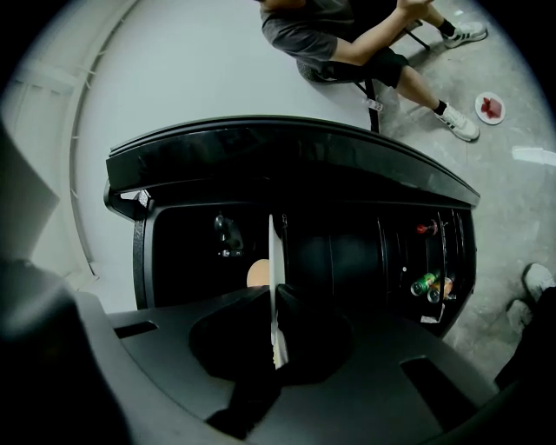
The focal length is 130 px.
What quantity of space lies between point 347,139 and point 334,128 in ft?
0.045

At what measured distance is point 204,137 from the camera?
0.079 meters

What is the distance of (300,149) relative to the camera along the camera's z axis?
0.096 m

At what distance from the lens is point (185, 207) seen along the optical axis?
0.386 ft

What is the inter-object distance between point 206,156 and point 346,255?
1.576 ft

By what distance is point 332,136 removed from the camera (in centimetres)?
8.5

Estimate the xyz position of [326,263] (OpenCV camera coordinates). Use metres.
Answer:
(0.163, 0.144, 0.416)

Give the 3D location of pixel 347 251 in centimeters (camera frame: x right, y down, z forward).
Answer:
(24.5, 10.8, 42.8)

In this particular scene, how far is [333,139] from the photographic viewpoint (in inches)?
3.45

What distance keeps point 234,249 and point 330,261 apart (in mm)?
360

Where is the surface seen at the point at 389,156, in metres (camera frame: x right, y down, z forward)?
(0.107, -0.062, 0.095)

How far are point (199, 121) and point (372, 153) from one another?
0.471ft

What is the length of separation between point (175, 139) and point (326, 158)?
0.122 metres

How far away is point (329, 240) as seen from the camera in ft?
1.406

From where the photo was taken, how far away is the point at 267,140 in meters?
0.088

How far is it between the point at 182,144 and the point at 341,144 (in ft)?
0.408

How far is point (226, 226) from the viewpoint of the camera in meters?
0.157

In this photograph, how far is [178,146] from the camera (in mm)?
78
